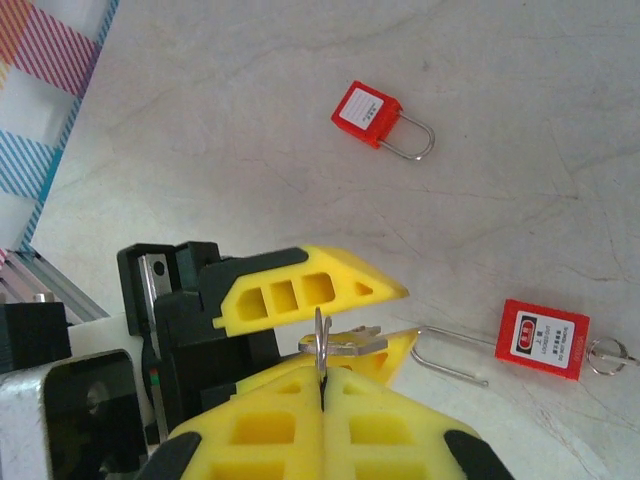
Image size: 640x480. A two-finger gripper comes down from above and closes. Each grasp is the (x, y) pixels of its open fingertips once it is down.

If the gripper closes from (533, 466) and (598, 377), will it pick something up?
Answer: No

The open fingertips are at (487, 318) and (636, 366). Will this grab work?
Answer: No

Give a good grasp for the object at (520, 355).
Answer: [[511, 379], [575, 293]]

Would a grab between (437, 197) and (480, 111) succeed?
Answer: No

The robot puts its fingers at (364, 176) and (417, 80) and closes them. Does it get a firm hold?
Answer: Yes

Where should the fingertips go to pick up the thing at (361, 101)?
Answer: [[366, 160], [409, 95]]

